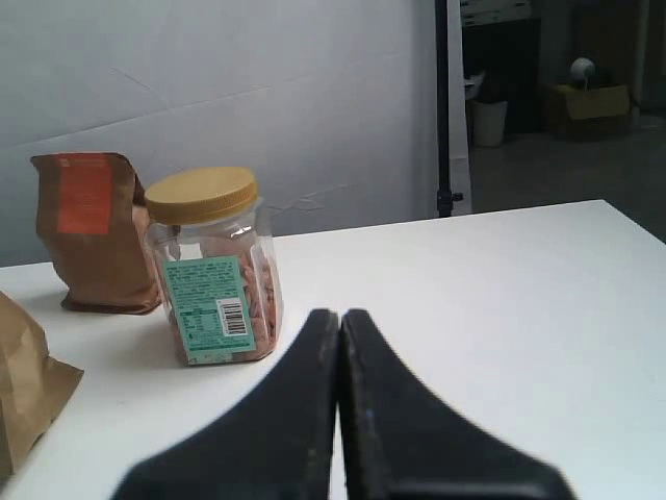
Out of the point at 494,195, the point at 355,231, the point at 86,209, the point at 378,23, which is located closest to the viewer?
the point at 86,209

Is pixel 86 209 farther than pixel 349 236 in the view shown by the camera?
No

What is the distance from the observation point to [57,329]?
56.9cm

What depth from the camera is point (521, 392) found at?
402 mm

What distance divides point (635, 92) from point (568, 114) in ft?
1.383

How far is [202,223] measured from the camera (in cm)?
42.0

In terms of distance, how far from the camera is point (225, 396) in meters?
0.439

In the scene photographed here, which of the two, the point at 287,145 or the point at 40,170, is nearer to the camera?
the point at 40,170

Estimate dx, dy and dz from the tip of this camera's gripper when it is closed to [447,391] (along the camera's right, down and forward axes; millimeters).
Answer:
(91, 96, 291)

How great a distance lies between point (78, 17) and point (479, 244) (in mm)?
719

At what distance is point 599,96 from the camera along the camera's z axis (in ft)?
10.936

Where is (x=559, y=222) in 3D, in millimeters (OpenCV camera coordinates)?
(291, -7, 661)

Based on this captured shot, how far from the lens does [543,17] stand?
11.252 ft

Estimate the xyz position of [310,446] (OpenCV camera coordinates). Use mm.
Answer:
(-3, 26, 62)

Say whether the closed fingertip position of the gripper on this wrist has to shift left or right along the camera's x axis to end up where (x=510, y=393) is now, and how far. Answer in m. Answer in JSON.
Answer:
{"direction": "right", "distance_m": 0.137}

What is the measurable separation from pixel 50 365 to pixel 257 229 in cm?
21.7

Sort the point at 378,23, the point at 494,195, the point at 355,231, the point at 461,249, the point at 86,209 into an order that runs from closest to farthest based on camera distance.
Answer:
the point at 86,209 → the point at 461,249 → the point at 355,231 → the point at 378,23 → the point at 494,195

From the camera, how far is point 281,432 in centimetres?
6.6

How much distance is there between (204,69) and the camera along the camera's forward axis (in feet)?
2.885

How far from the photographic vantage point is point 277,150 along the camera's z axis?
3.080ft

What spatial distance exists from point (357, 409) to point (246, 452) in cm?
2.1

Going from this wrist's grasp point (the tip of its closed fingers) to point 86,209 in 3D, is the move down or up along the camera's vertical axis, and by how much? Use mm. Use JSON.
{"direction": "up", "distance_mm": 53}

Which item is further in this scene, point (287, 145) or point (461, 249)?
point (287, 145)

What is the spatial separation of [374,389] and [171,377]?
435 millimetres

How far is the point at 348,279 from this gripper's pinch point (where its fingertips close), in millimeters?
470

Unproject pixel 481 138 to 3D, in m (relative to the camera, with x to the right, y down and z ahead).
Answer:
(1.022, -0.616, 3.520)

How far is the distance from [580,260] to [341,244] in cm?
28.2
